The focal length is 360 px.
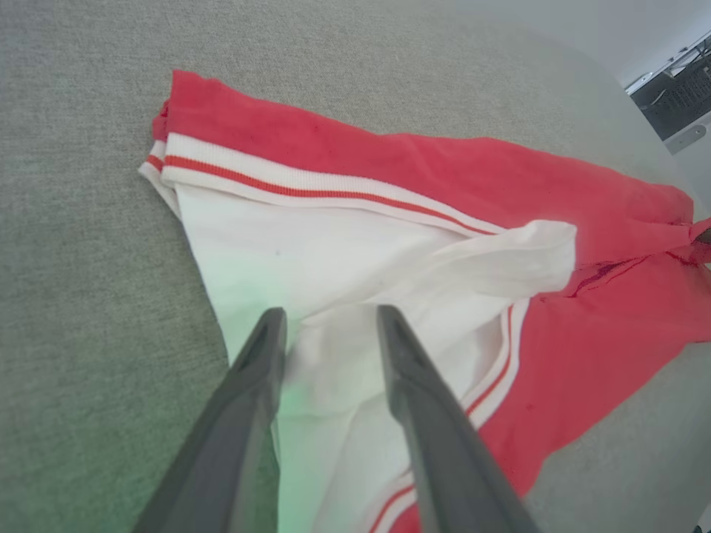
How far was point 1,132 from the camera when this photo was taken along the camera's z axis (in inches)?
4.27

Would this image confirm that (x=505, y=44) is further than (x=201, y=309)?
Yes

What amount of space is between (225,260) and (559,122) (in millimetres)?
299

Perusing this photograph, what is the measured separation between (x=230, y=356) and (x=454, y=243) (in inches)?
4.18

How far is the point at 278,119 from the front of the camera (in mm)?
140

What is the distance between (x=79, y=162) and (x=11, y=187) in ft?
0.07

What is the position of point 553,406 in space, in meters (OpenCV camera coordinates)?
(0.088, 0.062, 0.166)

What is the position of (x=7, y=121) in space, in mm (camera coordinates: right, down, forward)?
(-118, -49, 110)

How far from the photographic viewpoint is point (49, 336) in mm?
97

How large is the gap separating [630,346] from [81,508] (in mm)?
255

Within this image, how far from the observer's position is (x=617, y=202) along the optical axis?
0.784 feet

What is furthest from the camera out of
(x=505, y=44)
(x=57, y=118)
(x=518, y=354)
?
(x=505, y=44)

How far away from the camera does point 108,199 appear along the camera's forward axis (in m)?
0.12

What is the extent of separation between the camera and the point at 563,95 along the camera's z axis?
33.2 cm

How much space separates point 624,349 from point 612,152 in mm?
210

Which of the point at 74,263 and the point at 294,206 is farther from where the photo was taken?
the point at 294,206

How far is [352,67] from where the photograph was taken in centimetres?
19.9

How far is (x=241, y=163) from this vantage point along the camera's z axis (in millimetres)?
130

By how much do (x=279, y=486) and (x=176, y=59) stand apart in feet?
0.56

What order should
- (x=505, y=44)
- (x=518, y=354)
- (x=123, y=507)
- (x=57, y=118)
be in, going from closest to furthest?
(x=123, y=507) → (x=57, y=118) → (x=518, y=354) → (x=505, y=44)

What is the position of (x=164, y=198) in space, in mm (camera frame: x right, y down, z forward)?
(-68, -24, 124)

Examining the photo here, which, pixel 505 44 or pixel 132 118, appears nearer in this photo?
pixel 132 118

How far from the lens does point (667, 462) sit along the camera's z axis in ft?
0.73
